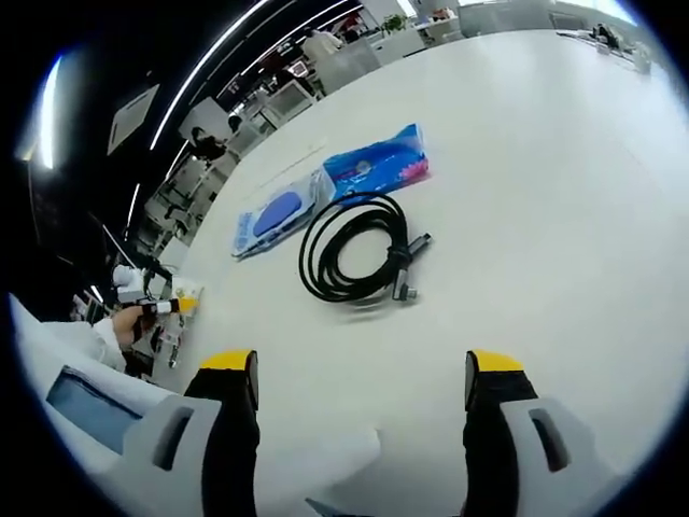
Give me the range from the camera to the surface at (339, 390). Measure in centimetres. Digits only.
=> 15.9
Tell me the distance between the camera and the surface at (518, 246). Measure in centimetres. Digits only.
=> 14.1
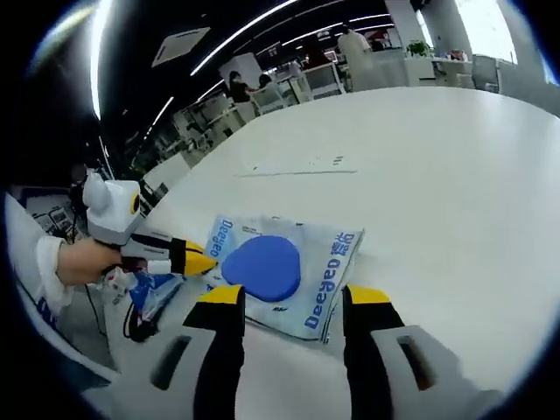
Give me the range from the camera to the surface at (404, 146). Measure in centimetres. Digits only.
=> 26.3
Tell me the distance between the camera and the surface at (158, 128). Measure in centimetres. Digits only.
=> 401.0
